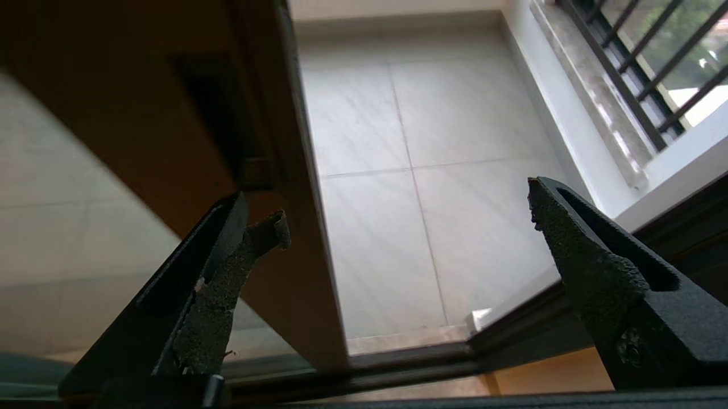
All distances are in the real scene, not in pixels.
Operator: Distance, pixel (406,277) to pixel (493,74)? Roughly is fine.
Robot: It comes to 1.1 metres.
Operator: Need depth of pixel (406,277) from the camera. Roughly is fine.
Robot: It's roughly 1.3 metres from the lens.
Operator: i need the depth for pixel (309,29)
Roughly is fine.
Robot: I'd say 1.8 metres.
